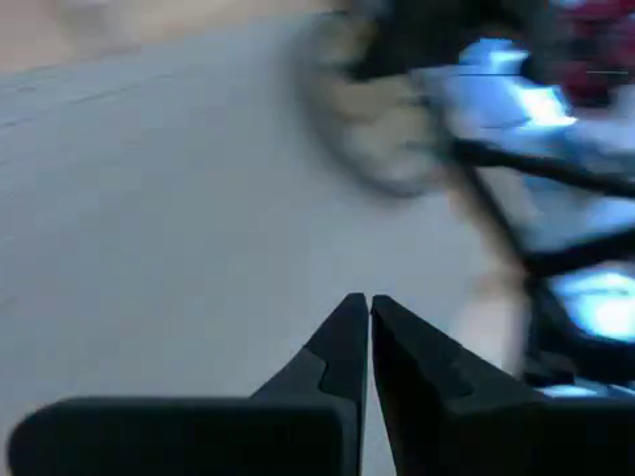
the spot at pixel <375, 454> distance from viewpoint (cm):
31
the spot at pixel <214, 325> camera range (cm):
26
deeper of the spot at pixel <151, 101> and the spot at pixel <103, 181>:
spot at pixel <151, 101>
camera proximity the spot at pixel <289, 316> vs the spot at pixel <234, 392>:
spot at pixel <234, 392>
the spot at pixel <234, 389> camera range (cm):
25
